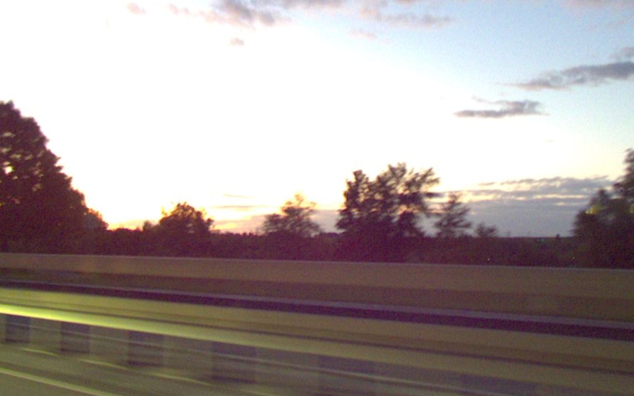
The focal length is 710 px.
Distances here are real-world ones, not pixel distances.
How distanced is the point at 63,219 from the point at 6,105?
9.58 m

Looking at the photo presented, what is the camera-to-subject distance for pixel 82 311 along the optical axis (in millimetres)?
7632

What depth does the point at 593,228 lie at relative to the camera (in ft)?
249

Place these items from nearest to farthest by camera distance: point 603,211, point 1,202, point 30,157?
point 1,202, point 30,157, point 603,211

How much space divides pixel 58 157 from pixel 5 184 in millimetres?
4134

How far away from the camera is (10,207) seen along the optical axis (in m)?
46.6

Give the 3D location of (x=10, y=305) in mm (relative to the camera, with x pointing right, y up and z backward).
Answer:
(-3812, -1297, -8630)

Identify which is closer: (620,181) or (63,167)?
(63,167)

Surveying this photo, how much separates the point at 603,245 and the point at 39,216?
55.6 metres

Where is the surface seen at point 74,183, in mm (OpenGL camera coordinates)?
(-18924, 1096, -54675)

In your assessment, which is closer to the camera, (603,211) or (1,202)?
(1,202)

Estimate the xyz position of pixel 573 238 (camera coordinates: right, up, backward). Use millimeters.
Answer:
(27490, -4262, -77418)

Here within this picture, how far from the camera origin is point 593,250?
257ft

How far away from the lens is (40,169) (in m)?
51.3

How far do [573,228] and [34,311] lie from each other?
251 feet

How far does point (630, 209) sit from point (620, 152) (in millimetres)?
8793

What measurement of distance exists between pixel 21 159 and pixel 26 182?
2.01 m

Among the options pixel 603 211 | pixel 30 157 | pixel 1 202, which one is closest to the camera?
pixel 1 202

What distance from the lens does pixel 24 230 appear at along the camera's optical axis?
47326 millimetres

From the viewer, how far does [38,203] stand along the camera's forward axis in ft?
158

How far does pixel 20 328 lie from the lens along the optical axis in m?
11.0

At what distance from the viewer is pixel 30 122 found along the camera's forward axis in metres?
52.0
